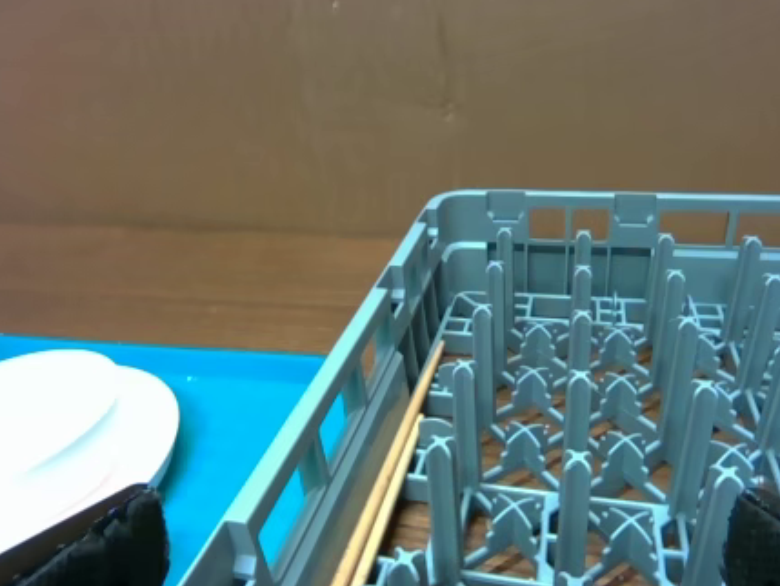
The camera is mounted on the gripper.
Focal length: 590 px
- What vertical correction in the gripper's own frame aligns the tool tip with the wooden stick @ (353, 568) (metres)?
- 0.141 metres down
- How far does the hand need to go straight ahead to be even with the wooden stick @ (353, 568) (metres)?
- 0.113 metres
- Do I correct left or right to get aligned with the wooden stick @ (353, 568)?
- left
